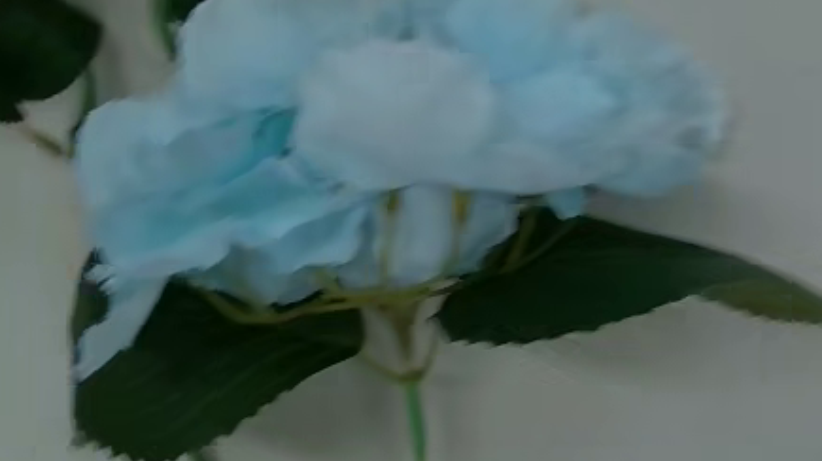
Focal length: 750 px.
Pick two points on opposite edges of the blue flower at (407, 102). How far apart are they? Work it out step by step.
True size ≈ 14.5 cm
Edges: (84, 190), (657, 35)
Size in the image = √((657 - 84)² + (190 - 35)²) = 594 px
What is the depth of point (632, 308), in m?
0.15
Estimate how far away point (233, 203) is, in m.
0.16
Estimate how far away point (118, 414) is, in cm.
19.2
